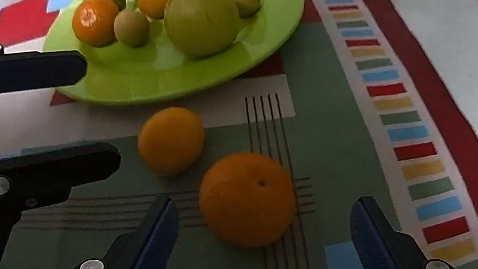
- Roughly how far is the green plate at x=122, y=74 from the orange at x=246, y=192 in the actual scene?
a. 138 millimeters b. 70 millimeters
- a. 138 millimeters
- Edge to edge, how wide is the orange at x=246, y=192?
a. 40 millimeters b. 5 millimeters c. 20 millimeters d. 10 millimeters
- a. 40 millimeters
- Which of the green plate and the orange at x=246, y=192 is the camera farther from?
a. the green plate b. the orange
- a. the green plate
